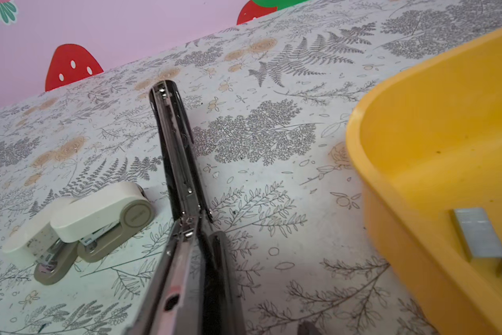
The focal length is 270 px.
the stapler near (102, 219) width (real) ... 4 centimetres
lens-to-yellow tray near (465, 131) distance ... 16 centimetres
